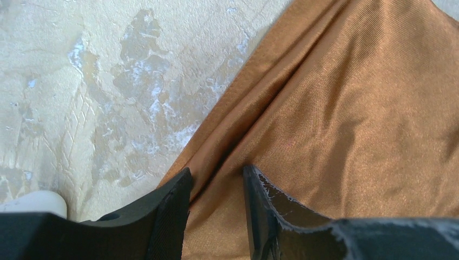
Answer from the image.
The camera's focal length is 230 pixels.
Quick one: fingertip distance to the cloth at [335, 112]?
A) 18 mm
B) 159 mm
C) 38 mm
D) 78 mm
D) 78 mm
